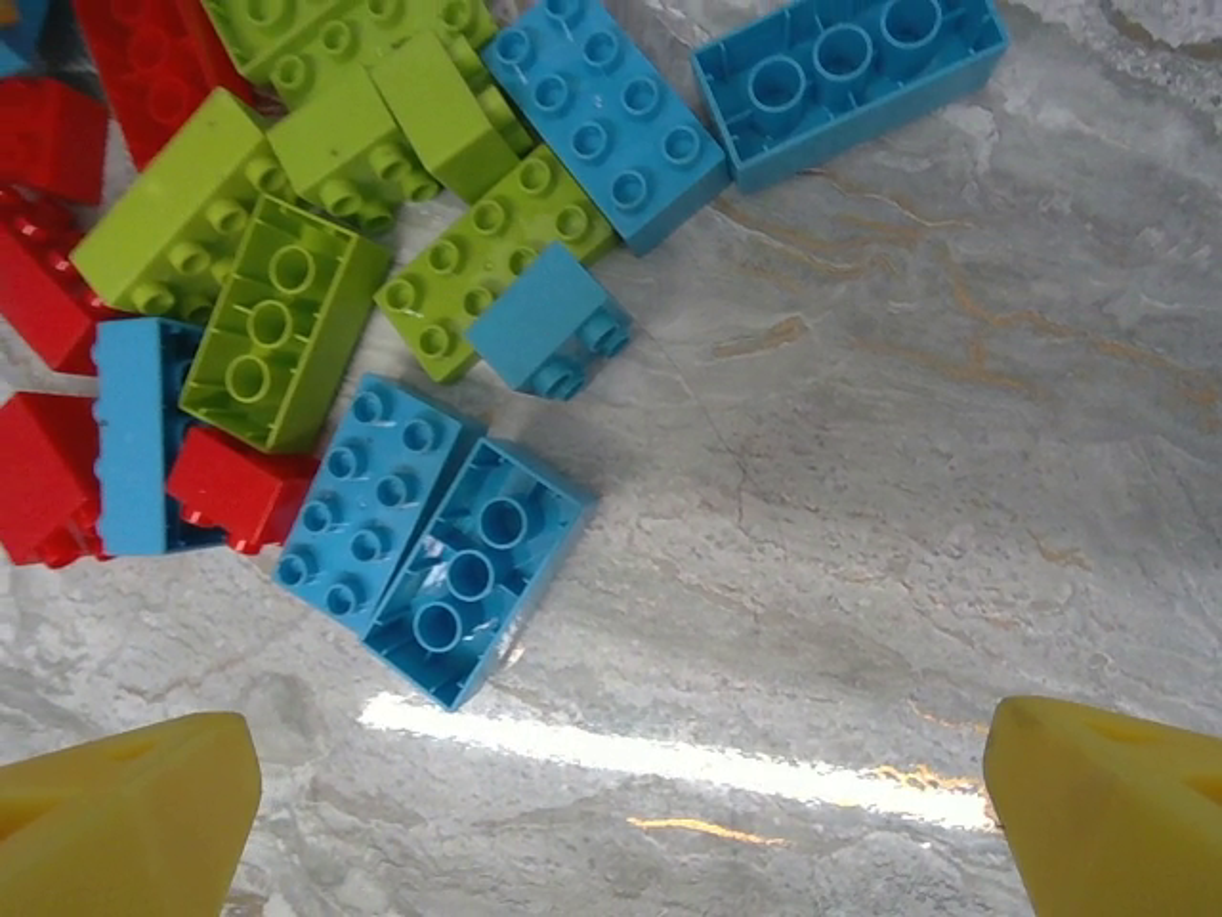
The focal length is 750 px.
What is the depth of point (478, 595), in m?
0.188
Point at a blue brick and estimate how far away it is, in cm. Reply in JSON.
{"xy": [592, 94], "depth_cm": 18.5}
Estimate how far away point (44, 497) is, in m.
0.204
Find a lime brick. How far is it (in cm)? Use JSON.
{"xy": [287, 325], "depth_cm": 19.8}
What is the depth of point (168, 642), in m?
0.232
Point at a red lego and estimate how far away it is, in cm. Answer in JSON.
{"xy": [235, 488], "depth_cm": 19.1}
